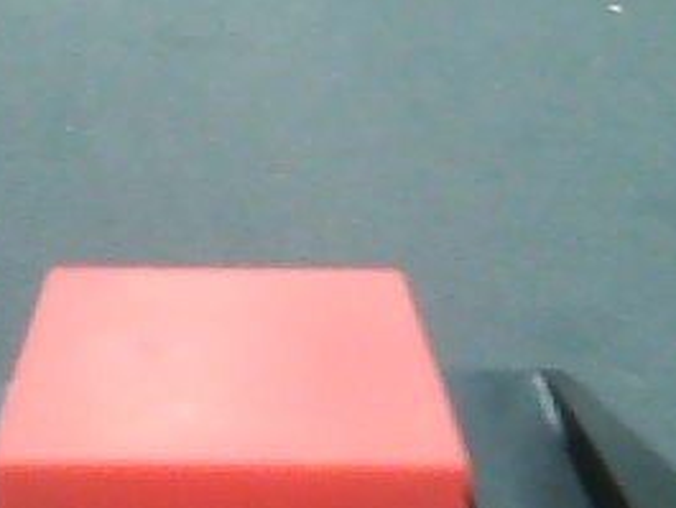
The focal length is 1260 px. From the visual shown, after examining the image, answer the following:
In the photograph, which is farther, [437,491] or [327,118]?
[327,118]

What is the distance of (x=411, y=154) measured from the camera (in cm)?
65.8

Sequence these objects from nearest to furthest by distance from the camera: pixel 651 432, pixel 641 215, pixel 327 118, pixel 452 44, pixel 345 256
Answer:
1. pixel 651 432
2. pixel 345 256
3. pixel 641 215
4. pixel 327 118
5. pixel 452 44

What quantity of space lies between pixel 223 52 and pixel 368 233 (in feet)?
0.705

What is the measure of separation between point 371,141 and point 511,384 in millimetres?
562

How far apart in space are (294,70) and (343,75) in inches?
1.12

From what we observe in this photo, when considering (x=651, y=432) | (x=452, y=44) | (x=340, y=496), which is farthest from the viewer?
(x=452, y=44)

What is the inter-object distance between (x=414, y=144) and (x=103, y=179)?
16.8 cm

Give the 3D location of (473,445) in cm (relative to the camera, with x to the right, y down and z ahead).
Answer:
(1.0, 1.4, 9.8)

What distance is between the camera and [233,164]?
0.634 meters

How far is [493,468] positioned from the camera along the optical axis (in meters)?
0.096

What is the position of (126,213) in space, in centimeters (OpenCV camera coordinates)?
(-9.9, -1.9, 58.4)

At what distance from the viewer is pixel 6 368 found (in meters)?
0.478

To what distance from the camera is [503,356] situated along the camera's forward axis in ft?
1.696

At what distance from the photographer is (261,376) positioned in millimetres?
96

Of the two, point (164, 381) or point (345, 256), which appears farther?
point (345, 256)

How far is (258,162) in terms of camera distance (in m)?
0.639

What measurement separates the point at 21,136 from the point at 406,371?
1.868ft

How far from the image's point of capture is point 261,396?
0.307 feet

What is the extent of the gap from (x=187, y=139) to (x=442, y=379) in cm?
56.2

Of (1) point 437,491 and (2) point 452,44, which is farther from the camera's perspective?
(2) point 452,44

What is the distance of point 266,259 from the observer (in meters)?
0.561

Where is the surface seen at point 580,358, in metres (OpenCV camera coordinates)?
(0.095, 0.040, 0.521)
